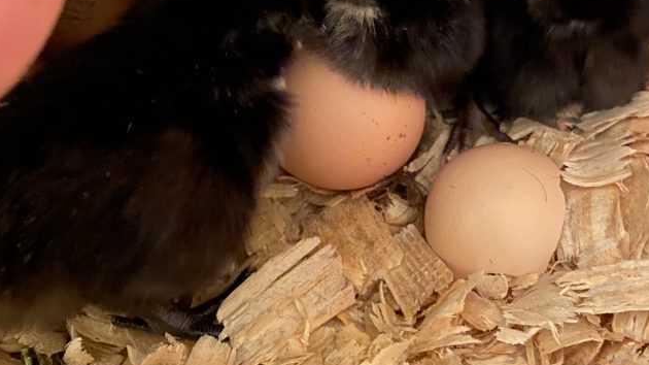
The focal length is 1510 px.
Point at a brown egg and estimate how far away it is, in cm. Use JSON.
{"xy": [346, 128], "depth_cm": 43.4}
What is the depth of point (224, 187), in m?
0.392
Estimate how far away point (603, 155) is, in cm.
46.9
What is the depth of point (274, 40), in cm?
42.1
